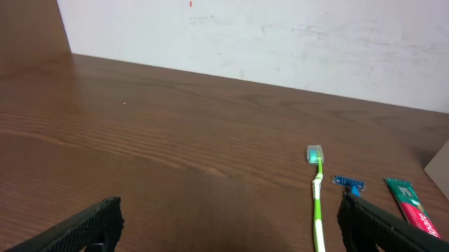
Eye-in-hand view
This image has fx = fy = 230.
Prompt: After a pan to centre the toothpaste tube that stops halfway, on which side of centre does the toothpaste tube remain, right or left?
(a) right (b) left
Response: (a) right

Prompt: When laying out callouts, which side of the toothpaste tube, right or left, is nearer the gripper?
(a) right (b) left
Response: (b) left

